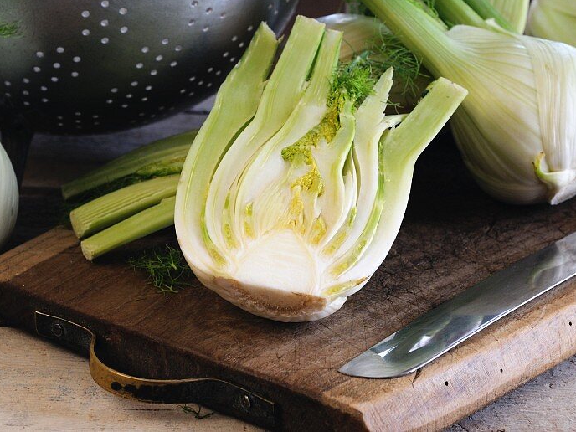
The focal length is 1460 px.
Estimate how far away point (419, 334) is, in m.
0.59
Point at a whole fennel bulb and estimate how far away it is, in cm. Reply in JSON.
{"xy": [510, 95], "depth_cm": 67.9}
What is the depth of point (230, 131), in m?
0.65
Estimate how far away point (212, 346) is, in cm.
58.9
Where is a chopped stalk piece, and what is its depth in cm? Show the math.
Location: (133, 167)
Edges: (63, 194), (194, 137)
Size in pixels = sqrt((194 - 63)^2 + (194 - 137)^2) = 143 px
True size: about 6.9 cm
Distance from the camera = focal length * true size / size in pixels = 1460 * 6.9 / 143 = 70.4 cm
